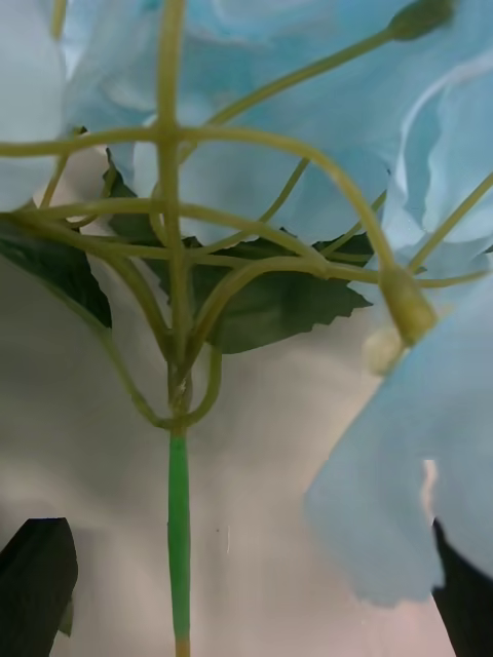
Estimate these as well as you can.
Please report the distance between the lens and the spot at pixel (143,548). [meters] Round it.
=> Depth: 0.11 m.
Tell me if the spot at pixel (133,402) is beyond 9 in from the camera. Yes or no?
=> No
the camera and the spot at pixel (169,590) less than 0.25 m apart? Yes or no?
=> Yes
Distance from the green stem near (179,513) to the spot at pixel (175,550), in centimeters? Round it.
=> That's roughly 1 cm.
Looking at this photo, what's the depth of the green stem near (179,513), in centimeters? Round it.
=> I'd say 11 cm.
